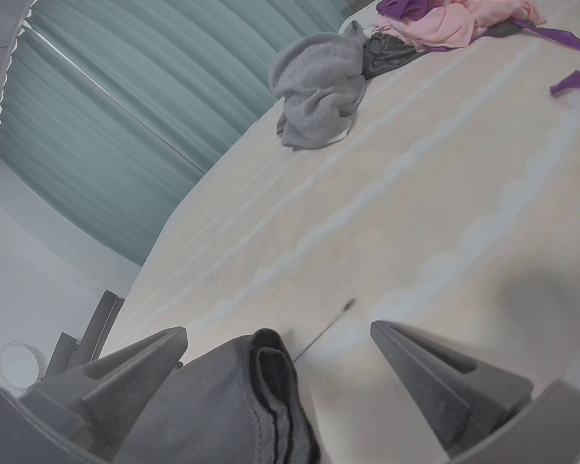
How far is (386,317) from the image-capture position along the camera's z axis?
0.09 meters

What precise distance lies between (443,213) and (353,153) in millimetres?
114

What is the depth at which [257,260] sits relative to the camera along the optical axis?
190 mm

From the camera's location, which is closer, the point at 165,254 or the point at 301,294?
the point at 301,294

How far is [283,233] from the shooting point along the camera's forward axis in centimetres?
18.7

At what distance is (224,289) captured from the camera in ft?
0.66

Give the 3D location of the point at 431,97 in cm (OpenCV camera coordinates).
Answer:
(13.8, -12.7, 15.1)

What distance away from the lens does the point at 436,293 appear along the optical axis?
0.257 feet

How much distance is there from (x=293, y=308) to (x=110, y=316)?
2491mm

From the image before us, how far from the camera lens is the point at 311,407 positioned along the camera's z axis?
0.08 m

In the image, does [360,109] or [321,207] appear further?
[360,109]

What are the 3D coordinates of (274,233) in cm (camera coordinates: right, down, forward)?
(-1.6, 0.2, 19.9)

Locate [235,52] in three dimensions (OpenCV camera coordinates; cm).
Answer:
(-32.6, -115.0, 98.9)

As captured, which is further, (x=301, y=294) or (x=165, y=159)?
(x=165, y=159)

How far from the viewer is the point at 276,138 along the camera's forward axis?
43.2cm

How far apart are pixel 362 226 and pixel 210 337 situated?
0.16 metres

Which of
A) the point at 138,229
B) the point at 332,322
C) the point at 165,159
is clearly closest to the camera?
the point at 332,322

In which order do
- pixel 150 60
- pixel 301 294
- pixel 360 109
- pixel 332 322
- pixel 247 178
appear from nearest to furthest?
pixel 332 322 → pixel 301 294 → pixel 360 109 → pixel 247 178 → pixel 150 60

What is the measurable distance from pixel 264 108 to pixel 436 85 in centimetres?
133.5

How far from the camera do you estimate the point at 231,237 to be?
10.59 inches

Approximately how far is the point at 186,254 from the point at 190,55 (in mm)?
1381

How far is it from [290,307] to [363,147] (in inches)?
6.14

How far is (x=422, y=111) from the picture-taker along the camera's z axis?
0.15m
